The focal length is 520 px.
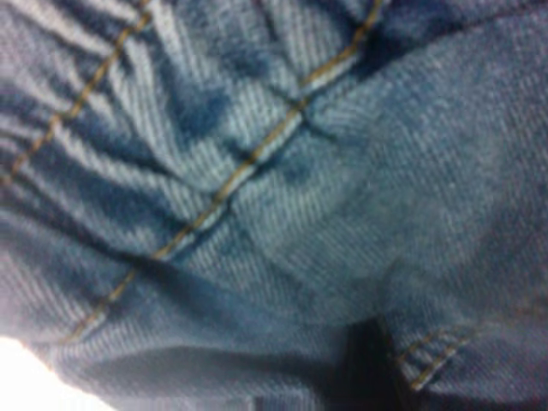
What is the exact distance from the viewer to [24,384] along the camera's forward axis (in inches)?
6.46

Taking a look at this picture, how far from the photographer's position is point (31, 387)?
0.539 ft

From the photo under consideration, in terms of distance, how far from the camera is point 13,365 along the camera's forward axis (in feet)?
0.530
